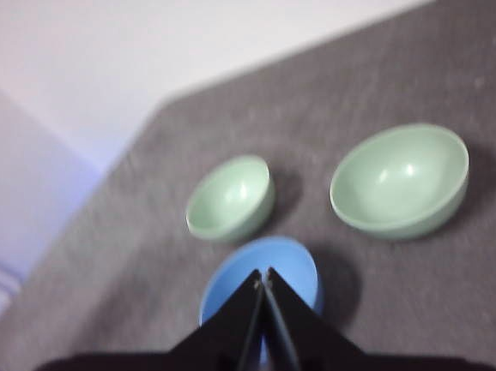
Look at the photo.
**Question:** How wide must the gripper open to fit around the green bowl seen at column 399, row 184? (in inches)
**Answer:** 5.5 in

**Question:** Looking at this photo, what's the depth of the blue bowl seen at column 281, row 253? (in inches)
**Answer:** 16.7 in

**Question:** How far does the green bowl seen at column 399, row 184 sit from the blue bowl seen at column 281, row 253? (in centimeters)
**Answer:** 15.8 cm

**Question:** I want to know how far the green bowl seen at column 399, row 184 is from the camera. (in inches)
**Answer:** 17.6 in

